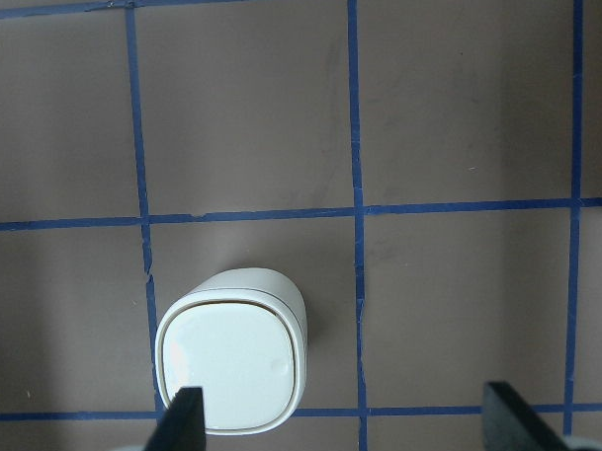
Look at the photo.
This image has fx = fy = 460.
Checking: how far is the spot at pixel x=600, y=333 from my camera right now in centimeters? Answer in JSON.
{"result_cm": 50.9}

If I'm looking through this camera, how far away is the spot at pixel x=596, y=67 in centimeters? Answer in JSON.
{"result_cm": 47.2}

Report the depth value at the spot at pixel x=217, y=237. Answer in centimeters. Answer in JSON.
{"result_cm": 52.4}

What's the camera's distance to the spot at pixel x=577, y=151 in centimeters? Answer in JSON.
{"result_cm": 48.5}

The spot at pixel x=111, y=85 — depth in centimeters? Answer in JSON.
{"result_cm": 50.6}

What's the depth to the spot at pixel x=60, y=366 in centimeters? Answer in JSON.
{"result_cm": 55.8}

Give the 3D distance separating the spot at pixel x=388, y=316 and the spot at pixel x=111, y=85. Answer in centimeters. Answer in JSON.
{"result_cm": 40.4}

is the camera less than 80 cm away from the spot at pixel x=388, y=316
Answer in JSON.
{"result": true}

